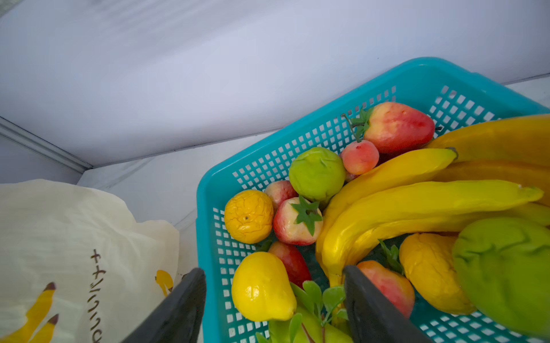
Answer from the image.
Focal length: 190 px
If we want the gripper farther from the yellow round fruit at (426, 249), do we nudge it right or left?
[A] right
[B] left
B
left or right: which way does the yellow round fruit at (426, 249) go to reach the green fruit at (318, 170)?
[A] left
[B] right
A
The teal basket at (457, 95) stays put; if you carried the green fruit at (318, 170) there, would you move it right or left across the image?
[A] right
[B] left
A
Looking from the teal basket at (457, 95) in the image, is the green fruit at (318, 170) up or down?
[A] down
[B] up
A
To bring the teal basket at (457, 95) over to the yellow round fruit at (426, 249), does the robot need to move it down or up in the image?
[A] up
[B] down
B
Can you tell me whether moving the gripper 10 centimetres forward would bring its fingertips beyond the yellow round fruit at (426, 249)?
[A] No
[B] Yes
B
